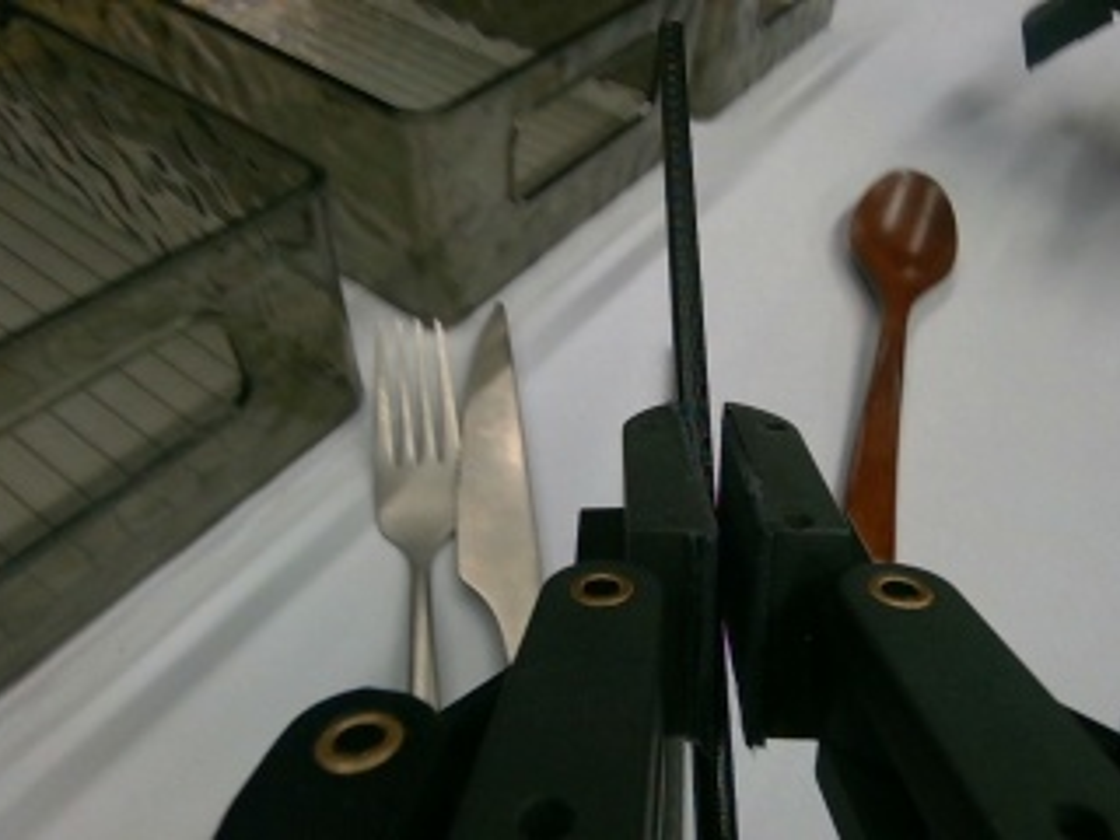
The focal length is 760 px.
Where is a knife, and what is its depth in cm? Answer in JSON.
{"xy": [498, 568], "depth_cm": 19.6}
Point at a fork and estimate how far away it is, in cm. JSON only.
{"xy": [418, 439], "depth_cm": 22.1}
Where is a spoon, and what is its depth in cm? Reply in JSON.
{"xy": [901, 232], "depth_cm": 28.2}
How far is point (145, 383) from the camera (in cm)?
21.4
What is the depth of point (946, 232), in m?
0.287
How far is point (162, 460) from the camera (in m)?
0.170
